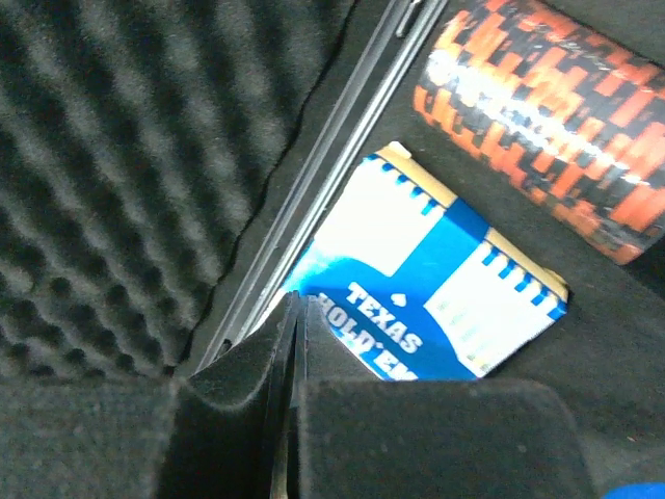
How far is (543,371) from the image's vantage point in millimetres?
130

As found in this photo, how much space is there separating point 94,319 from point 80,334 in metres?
0.01

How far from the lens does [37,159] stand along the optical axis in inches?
5.97

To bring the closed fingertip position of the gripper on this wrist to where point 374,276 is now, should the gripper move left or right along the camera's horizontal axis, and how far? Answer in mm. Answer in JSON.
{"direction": "right", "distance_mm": 23}

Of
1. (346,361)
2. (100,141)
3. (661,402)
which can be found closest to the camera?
(346,361)

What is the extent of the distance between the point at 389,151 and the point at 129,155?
0.09m

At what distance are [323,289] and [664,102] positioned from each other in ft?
0.33

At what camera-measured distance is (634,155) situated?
0.311 feet

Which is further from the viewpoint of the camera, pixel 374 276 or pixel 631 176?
pixel 374 276

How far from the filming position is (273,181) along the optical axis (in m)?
0.17

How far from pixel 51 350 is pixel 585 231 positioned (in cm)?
23.1

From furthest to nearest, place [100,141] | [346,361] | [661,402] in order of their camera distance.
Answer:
[100,141] → [661,402] → [346,361]

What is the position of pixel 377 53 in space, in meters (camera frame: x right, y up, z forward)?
(0.013, 0.058, 0.133)

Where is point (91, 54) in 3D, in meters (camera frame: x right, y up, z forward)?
(-0.074, 0.060, 0.135)

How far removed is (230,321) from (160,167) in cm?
7.2

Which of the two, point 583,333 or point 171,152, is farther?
point 171,152

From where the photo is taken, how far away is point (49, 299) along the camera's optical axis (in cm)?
19.3

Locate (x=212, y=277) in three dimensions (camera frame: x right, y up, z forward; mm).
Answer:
(-53, -12, 198)

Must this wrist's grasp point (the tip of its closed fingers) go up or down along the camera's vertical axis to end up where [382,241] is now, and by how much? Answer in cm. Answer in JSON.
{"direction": "up", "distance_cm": 2.0}

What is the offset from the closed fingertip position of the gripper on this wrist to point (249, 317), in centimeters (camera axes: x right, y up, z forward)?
(-2.5, -1.1, 4.2)

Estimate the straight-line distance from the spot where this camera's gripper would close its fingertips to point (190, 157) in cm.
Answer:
6.8

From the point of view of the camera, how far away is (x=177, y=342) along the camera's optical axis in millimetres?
224

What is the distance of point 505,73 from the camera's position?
0.345 ft

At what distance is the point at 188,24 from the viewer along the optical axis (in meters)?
0.14

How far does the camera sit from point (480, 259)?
4.85 inches

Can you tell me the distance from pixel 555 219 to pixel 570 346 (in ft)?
0.12

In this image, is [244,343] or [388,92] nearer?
[244,343]
